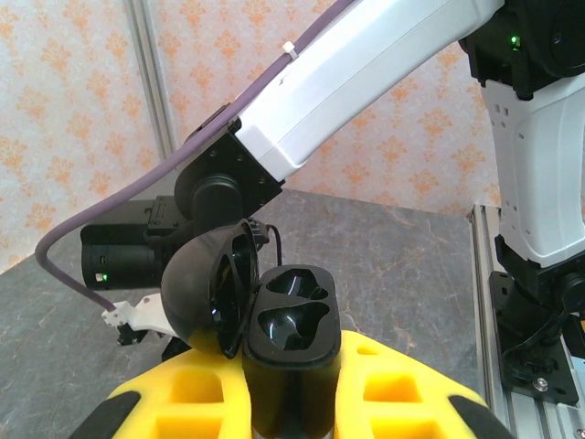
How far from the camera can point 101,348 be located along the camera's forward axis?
446mm

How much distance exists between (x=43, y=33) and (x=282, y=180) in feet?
1.998

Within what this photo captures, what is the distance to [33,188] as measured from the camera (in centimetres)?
62.7

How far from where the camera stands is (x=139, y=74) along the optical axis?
80.6cm

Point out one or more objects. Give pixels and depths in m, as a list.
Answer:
- black charging case [292,320]: 0.085 m

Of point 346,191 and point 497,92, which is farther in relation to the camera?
point 346,191

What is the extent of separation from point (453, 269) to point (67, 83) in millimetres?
746

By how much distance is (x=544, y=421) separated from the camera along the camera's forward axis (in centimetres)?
36.4

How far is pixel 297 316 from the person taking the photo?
0.085 m

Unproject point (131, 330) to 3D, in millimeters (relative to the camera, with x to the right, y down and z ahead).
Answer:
(-148, 104, 338)

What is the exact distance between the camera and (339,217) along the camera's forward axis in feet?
2.265

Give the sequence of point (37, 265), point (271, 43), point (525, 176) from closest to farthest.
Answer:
point (525, 176) → point (37, 265) → point (271, 43)

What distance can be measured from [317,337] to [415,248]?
56.9cm

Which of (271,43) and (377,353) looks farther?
(271,43)

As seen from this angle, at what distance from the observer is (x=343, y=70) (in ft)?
0.732

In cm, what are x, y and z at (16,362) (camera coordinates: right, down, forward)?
(-32.9, 17.2, 43.2)

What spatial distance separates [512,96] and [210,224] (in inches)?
9.47

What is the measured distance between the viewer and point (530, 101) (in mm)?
253
